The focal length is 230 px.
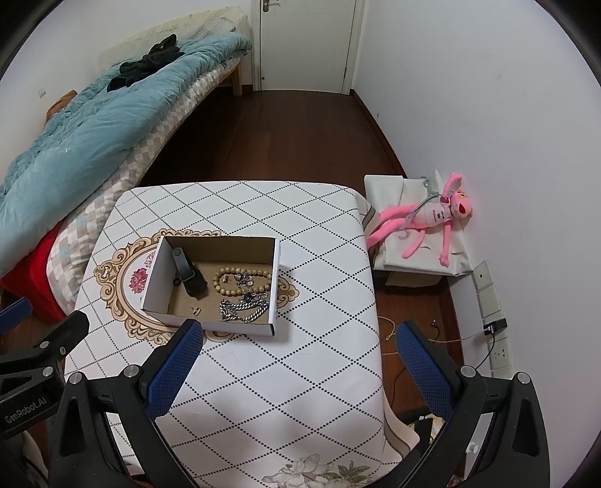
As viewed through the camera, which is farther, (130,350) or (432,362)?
(130,350)

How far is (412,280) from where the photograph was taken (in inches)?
28.99

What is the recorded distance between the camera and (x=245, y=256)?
347 mm

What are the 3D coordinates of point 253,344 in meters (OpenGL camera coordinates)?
(-0.064, -0.126, -0.304)

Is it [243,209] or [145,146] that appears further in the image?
[145,146]

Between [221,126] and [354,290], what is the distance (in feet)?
5.126

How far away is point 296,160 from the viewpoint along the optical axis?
1.212m

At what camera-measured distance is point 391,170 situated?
1237 millimetres

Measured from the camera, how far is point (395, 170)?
1194 millimetres

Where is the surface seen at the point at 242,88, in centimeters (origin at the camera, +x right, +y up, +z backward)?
(-53.6, 159.1, -174.1)

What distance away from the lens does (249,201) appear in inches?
17.26

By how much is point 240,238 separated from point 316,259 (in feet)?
0.433

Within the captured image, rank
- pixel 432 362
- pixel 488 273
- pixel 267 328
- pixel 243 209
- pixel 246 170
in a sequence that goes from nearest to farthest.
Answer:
1. pixel 432 362
2. pixel 267 328
3. pixel 243 209
4. pixel 488 273
5. pixel 246 170

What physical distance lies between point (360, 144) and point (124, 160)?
52.51 inches

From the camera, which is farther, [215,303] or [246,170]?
[246,170]

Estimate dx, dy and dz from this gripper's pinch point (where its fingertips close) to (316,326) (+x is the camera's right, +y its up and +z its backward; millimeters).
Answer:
(25, -65, -194)

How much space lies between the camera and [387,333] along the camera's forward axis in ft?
2.450

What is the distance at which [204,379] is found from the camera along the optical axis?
271mm

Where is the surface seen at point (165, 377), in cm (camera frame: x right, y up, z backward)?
(-5.0, -4.6, -6.7)

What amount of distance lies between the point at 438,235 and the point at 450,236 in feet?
0.165

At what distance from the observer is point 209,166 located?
1.157m

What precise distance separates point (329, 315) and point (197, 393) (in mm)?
226

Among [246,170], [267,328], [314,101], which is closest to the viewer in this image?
[267,328]

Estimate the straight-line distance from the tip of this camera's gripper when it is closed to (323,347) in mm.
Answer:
204

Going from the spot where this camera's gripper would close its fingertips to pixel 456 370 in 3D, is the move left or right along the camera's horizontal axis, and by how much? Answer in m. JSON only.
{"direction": "right", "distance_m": 0.057}

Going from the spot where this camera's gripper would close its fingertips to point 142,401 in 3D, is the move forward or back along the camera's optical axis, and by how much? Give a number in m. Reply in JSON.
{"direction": "back", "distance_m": 0.076}

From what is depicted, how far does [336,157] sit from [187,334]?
4.399ft
